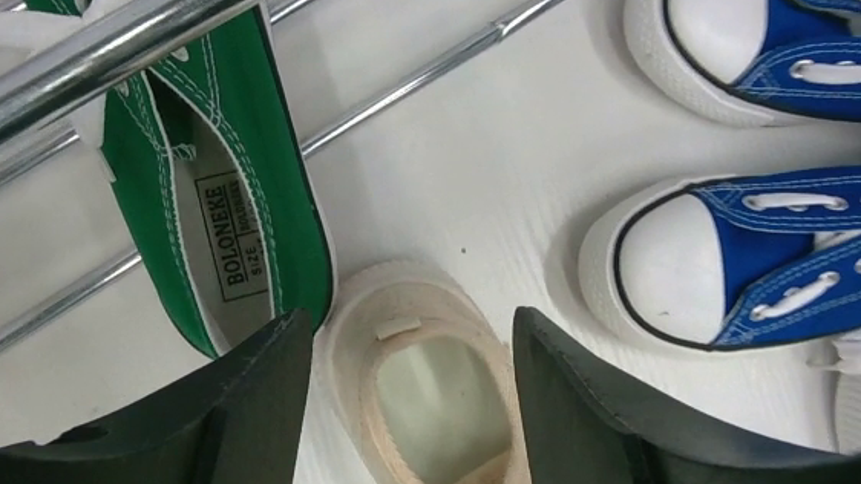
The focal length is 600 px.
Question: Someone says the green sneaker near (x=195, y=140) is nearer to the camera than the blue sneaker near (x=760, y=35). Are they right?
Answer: Yes.

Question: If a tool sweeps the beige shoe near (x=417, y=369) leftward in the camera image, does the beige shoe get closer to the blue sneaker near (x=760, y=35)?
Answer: No.

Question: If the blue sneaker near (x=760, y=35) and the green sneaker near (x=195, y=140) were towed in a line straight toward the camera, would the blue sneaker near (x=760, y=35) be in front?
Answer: No.

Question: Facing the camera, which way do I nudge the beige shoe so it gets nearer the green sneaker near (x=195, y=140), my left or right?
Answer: Right.

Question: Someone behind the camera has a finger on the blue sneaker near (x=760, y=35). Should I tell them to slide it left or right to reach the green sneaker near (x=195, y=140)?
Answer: Left.

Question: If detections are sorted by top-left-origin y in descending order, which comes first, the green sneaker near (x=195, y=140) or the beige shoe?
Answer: The beige shoe.

